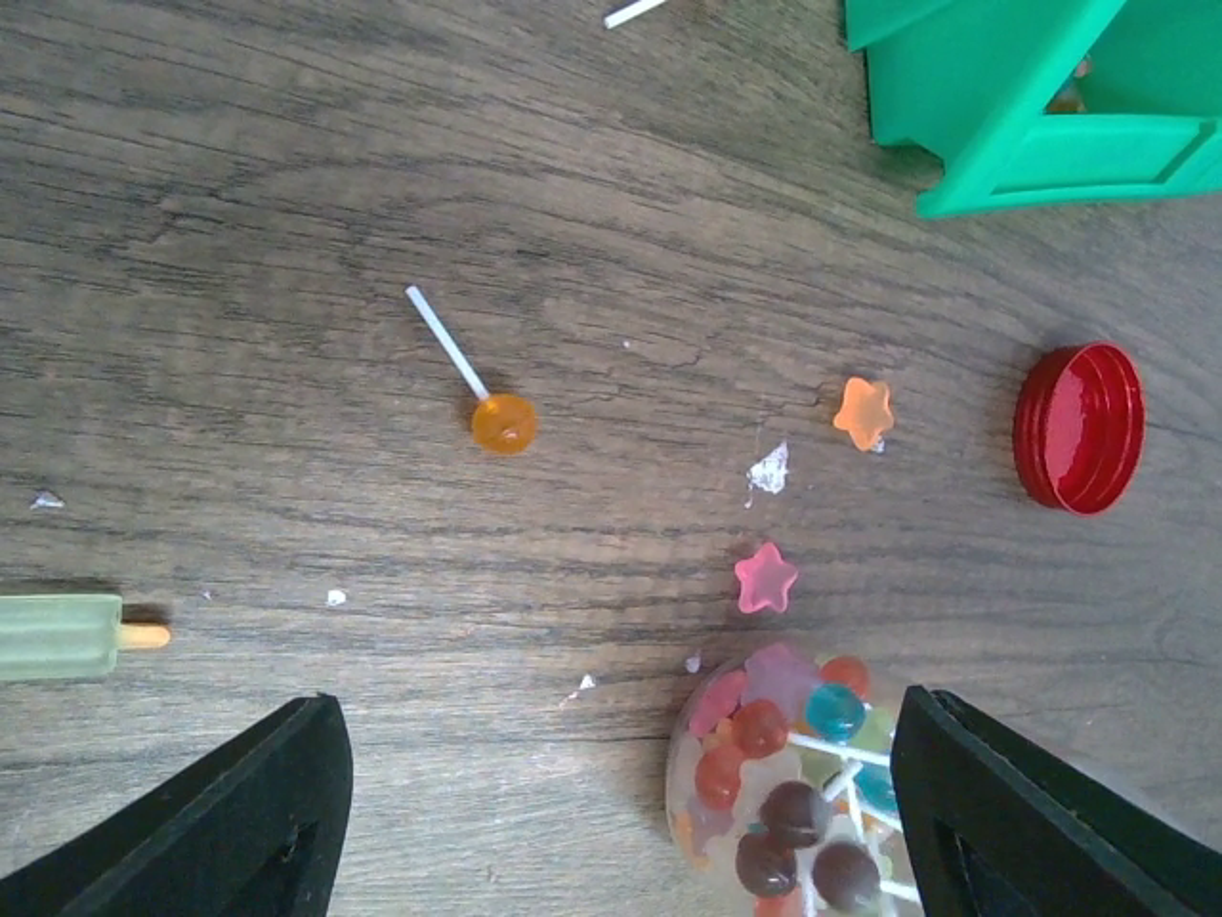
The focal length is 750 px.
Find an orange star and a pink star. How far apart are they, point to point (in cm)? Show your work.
Orange star: at (863, 409), depth ≈ 23.2 cm
Pink star: at (764, 575), depth ≈ 21.8 cm
Difference across the image ≈ 6.0 cm
Depth difference = 23.2 − 21.8 = 1.4 cm
Straight-line distance = √(difference across the image² + depth difference²) = √(6.0² + 1.4²) = 6.2 cm
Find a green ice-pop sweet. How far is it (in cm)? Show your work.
Pixel: (58, 637)
Opposite edges: (82, 594), (85, 674)
Apparent span = √((85 − 82)² + (674 − 594)²) = 80 px
True span ≈ 1.5 cm
Distance = focal length × true span / apparent span = 750 × 1.5 / 80 = 14.1 cm
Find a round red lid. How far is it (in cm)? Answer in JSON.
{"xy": [1079, 430], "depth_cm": 29.2}
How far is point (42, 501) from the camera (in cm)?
13.6
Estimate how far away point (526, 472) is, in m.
0.181
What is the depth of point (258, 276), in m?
0.150
